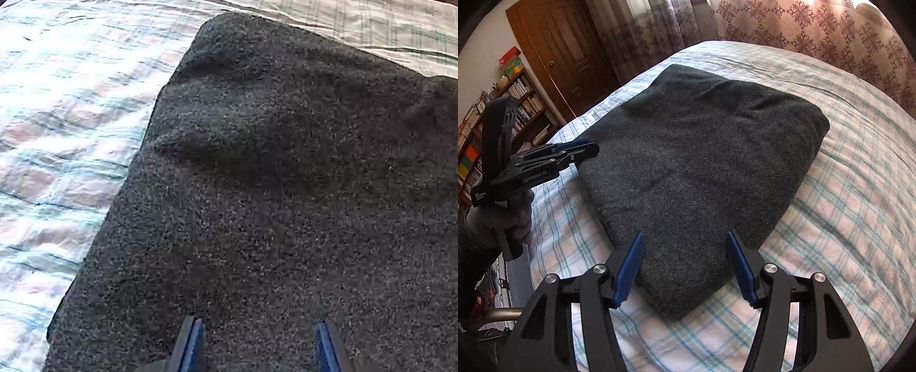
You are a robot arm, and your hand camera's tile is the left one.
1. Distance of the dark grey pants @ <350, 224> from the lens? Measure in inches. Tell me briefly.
It's 6.8 inches away.
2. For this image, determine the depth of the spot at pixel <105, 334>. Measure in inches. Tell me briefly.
4.5 inches from the camera.
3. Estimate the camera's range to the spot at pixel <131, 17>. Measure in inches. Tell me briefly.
Looks like 16.3 inches.
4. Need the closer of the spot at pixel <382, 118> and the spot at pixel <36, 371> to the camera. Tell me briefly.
The spot at pixel <36, 371> is closest.
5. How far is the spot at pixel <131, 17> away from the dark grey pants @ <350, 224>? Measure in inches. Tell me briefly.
Somewhere around 13.6 inches.
